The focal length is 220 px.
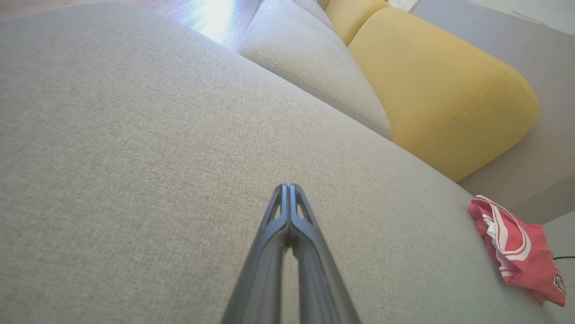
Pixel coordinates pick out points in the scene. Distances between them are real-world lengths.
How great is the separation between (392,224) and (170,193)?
0.861ft

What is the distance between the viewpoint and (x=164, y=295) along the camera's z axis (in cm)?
13.6

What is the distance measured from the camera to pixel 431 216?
1.165 feet

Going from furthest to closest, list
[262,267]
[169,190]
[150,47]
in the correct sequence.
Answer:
1. [150,47]
2. [169,190]
3. [262,267]

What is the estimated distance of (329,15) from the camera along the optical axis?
2156mm

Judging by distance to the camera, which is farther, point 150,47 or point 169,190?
point 150,47

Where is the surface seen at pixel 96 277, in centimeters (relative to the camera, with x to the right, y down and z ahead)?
(-11.3, 6.3, 12.4)

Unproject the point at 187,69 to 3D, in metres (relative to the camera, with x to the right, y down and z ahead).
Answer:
(-0.128, -0.129, 0.277)

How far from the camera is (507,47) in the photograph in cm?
84.1

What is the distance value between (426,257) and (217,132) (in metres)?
0.30

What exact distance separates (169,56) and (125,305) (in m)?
0.28

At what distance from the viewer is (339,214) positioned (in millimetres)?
248

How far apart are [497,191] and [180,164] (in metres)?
0.98

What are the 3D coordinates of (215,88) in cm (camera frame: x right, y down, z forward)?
(-9.2, -10.6, 28.0)

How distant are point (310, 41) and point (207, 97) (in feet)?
2.28

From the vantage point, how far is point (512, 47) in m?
0.82

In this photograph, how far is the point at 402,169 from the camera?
16.21 inches

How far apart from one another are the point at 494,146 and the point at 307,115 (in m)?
0.73

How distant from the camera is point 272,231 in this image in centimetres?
7.5

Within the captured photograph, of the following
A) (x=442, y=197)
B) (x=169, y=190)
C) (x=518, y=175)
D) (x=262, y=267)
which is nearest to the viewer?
(x=262, y=267)

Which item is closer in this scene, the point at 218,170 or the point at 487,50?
the point at 218,170

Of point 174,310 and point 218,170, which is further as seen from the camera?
point 218,170

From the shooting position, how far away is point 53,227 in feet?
0.41
